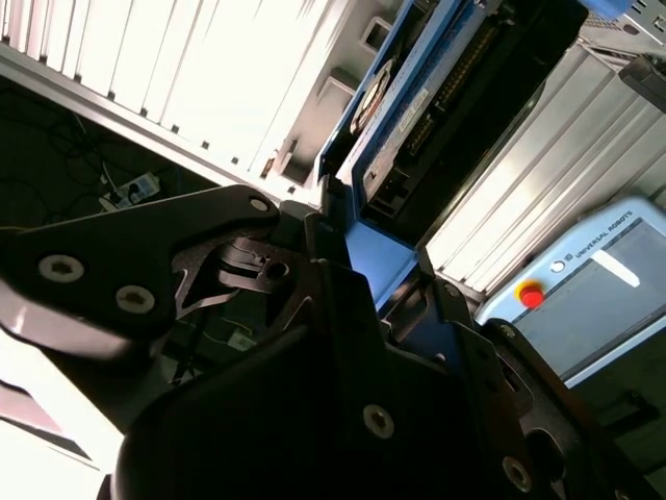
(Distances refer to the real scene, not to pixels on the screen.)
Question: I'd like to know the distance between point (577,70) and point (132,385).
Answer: Approx. 52.9 cm

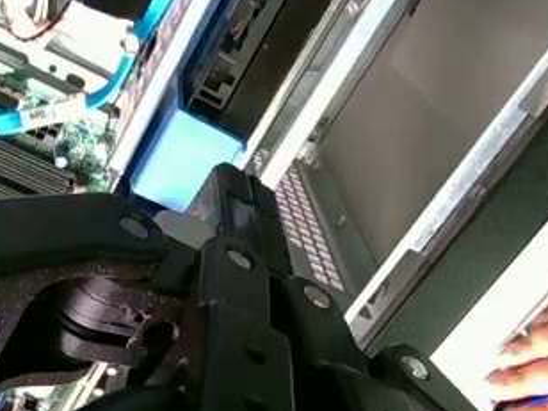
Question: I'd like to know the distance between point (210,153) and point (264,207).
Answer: Approx. 3.9 cm

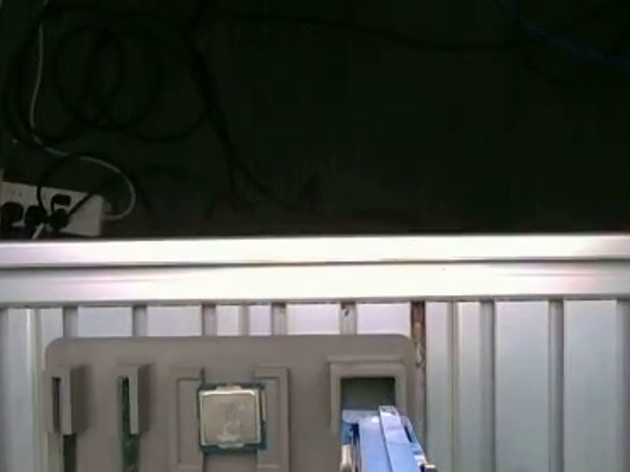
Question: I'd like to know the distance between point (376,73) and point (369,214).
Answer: Approx. 25.5 cm

